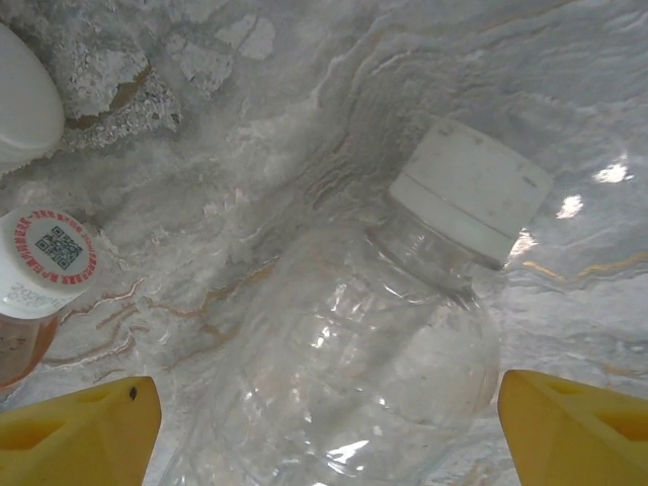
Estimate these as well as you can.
The range from the camera to point (600, 197) is 115 mm.
distance from point (256, 78) to point (44, 313) is roughly 93 mm
Of point (630, 23) and point (255, 252), the camera is closer to point (630, 23).
